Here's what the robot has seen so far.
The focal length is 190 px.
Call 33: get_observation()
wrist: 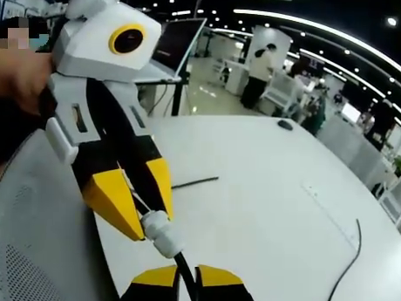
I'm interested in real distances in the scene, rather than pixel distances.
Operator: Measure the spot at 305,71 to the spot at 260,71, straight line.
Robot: 1.007 meters
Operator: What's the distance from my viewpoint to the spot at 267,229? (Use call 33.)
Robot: 0.356 meters
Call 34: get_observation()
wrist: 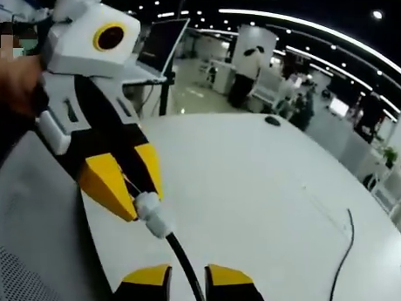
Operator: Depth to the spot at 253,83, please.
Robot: 3.115 meters
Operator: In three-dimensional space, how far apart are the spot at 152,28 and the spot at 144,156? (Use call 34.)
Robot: 0.821 meters
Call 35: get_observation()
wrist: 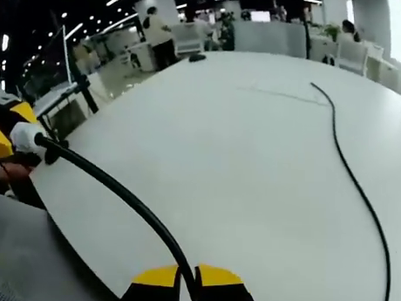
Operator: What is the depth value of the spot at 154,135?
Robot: 0.409 meters
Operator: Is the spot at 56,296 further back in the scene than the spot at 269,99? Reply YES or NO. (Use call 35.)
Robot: NO
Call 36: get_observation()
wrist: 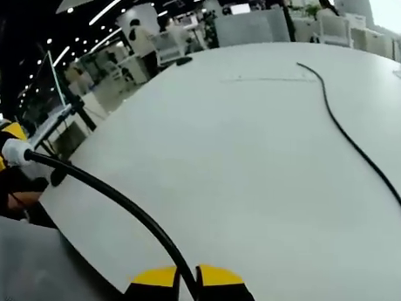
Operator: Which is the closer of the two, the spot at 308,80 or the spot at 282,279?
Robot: The spot at 282,279
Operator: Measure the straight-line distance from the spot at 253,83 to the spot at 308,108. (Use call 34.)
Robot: 1.157 meters
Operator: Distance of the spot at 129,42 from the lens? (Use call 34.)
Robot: 0.136 meters
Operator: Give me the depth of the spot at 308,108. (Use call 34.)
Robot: 2.312 meters
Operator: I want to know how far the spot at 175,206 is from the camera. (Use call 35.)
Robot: 0.253 meters
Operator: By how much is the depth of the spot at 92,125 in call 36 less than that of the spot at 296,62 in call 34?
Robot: 2.339 meters
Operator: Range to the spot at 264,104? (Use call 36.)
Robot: 0.388 meters
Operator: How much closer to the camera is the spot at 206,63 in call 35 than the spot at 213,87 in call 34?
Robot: 3.362 meters
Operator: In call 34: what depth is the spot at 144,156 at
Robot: 0.136 meters
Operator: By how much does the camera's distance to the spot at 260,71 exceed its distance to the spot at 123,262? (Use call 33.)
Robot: 2.760 meters
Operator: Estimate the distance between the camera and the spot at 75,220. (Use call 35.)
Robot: 0.251 meters
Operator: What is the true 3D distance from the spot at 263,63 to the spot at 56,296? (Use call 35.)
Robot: 1.005 meters
